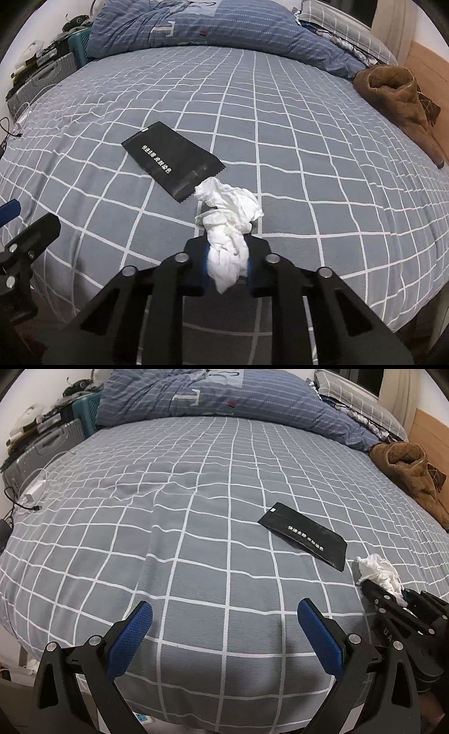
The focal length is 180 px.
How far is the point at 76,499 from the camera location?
0.730ft

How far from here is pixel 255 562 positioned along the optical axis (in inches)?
6.88

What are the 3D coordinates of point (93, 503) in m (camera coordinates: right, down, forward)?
(-0.198, -0.074, 0.215)

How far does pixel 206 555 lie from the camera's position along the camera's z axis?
0.556ft

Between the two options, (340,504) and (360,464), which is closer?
(340,504)

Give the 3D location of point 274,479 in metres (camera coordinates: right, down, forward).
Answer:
(0.083, -0.121, 0.280)

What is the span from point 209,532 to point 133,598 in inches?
3.97

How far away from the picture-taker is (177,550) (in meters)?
0.168

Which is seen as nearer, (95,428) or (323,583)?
(323,583)

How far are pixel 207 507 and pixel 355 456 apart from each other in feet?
2.432

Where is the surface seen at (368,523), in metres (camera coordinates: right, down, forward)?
(0.245, -0.048, 0.234)

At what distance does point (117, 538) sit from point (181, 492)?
0.106 meters

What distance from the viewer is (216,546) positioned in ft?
0.588

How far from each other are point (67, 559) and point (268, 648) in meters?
0.229

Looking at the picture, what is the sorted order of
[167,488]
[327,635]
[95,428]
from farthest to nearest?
[95,428] → [167,488] → [327,635]

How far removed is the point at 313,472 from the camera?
0.327 m

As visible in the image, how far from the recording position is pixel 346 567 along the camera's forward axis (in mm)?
176

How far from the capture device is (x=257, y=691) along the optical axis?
106 mm

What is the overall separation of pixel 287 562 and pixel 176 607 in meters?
0.117

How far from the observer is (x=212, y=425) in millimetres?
540

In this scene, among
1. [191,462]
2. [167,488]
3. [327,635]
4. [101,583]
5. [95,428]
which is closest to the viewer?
[327,635]

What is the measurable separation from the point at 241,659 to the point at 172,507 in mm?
178

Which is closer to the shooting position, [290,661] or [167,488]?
[290,661]
